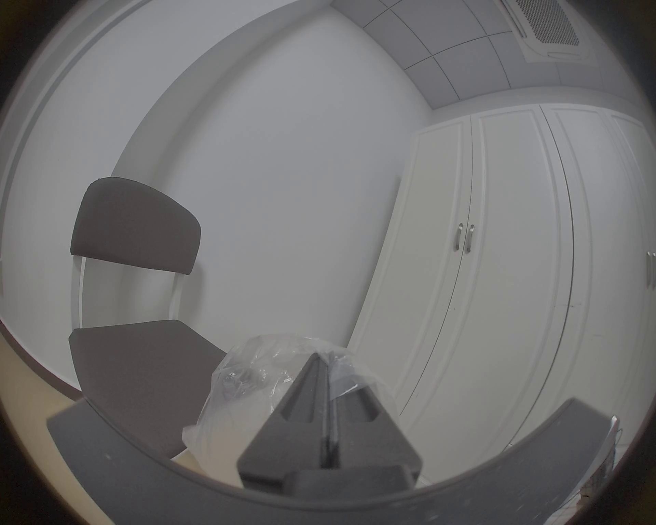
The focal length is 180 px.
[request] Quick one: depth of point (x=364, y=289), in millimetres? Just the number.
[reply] 1118
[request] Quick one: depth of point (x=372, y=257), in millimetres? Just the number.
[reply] 1124
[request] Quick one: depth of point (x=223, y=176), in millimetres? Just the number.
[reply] 619
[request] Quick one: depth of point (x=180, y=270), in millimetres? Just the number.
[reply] 464
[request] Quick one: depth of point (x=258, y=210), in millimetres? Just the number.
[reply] 722
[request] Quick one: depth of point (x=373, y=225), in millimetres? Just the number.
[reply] 1097
